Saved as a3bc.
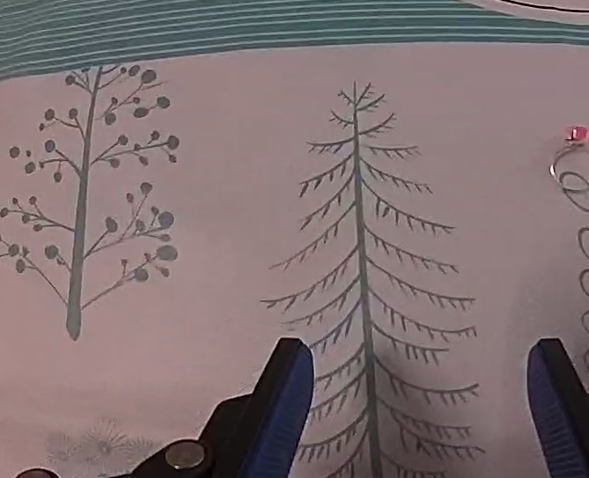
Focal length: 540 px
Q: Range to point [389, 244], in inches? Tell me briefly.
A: Roughly 6.5 inches.
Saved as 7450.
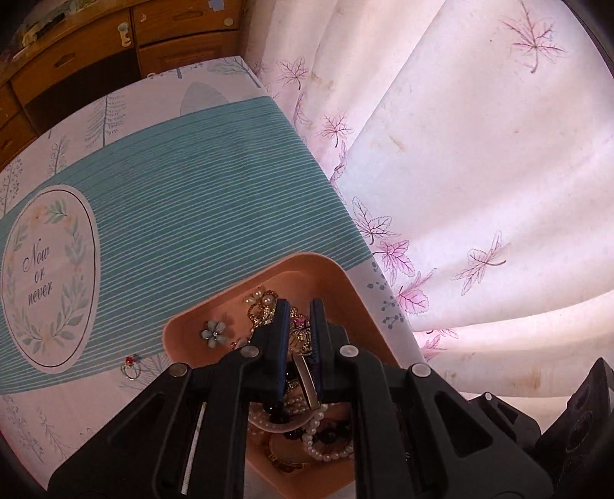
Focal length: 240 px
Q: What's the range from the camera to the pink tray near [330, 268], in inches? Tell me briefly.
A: I'd say 6.6 inches.
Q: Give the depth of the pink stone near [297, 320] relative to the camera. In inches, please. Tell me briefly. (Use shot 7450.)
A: 7.1 inches or so.
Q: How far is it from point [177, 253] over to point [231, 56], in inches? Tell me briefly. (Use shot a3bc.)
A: I get 3.0 inches.
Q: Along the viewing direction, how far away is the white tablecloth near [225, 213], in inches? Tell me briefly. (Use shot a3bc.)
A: Roughly 7.0 inches from the viewpoint.
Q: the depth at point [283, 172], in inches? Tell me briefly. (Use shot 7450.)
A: Somewhere near 9.0 inches.
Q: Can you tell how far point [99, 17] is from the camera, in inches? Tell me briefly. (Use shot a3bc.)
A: 8.5 inches.
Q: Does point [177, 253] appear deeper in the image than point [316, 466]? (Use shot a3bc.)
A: yes
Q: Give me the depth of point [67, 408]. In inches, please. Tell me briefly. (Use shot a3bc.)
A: Somewhere near 6.6 inches.
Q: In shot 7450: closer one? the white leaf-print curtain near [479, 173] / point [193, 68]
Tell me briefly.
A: The white leaf-print curtain near [479, 173] is closest.
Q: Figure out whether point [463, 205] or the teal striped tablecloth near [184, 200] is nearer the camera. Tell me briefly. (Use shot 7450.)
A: The teal striped tablecloth near [184, 200], it seems.
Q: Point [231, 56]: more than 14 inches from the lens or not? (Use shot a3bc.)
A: no
